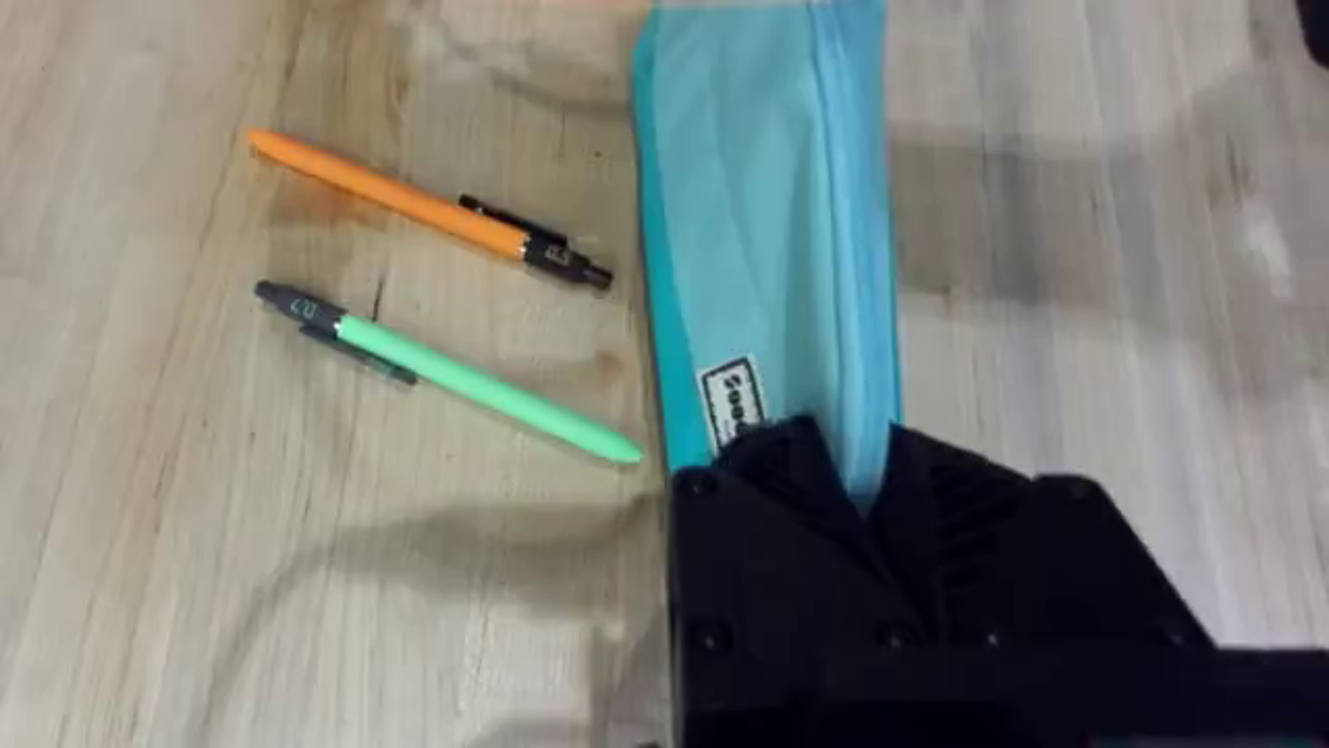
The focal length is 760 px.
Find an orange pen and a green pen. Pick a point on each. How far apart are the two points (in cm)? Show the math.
Orange pen: at (478, 221), depth ≈ 27.4 cm
Green pen: at (395, 352), depth ≈ 25.8 cm
Offset across the image ≈ 5.4 cm
Depth offset = 27.4 - 25.8 = 1.6 cm
Total distance = √(offset across the image² + depth offset²) = √(5.4² + 1.6²) = 5.6 cm
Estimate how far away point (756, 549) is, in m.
0.139
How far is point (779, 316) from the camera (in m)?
0.188
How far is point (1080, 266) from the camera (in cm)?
29.4
